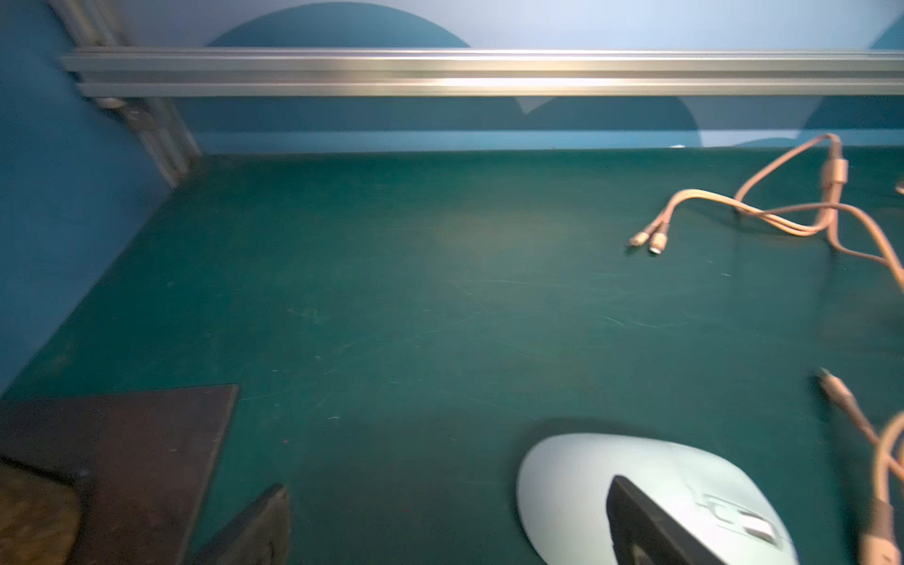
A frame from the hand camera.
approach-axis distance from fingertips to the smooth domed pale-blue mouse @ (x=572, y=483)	0.029m
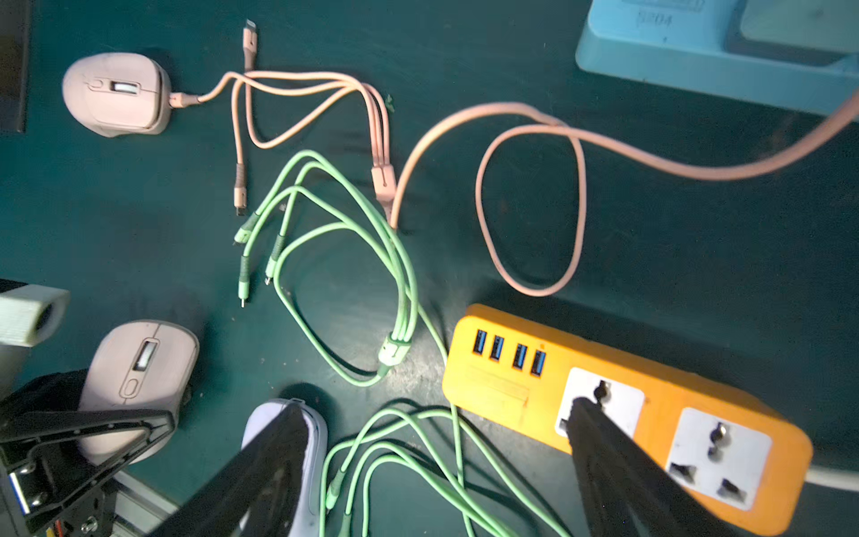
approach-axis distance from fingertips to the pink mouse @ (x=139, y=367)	0.093m
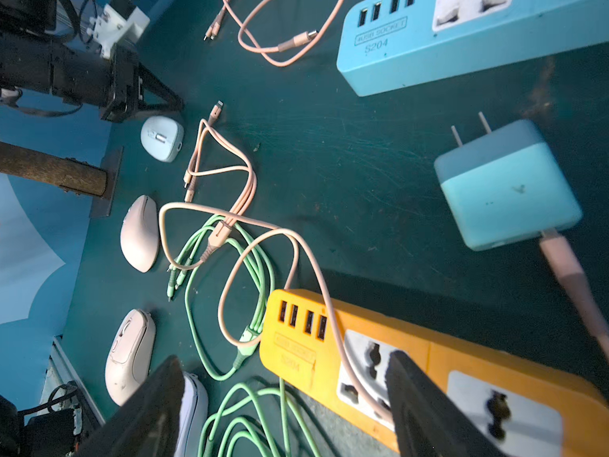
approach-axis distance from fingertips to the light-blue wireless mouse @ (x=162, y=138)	0.333m
